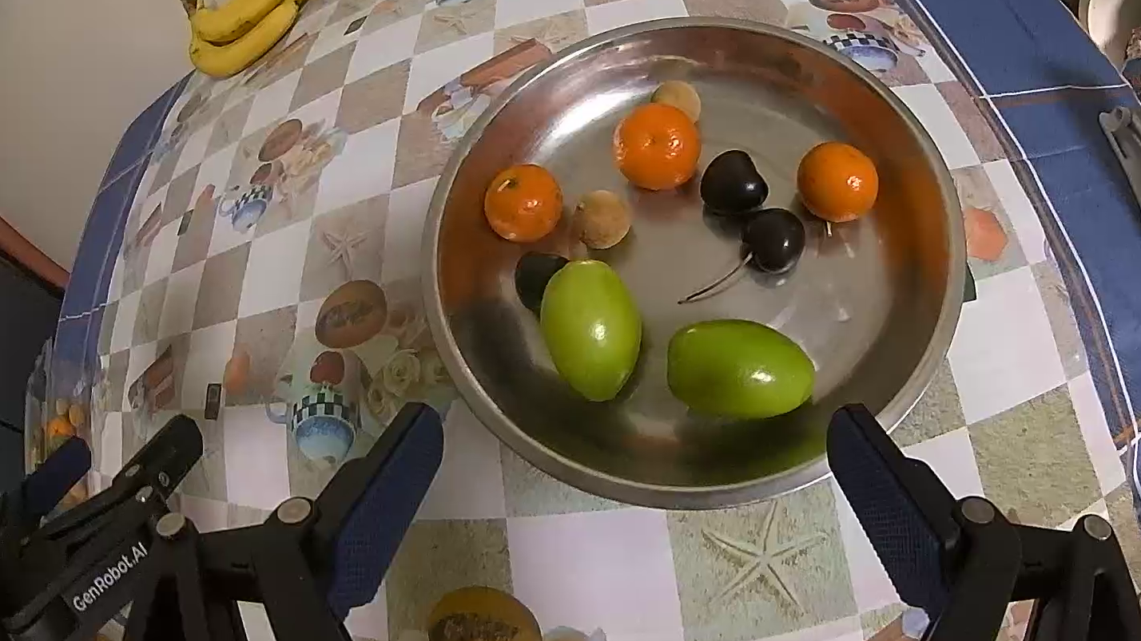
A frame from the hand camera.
Prompt: Tell me how wide the green oval fruit @ x=737, y=369 is. I need it in centimetres.
Response: 3.5

Prompt: Of the green oval fruit @ x=737, y=369 and the steel bowl @ x=871, y=301, which has the smaller depth?
Response: green oval fruit

Prompt: What is the real-world size of the green oval fruit @ x=737, y=369 at its longest (centimetres)?
Response: 5.3

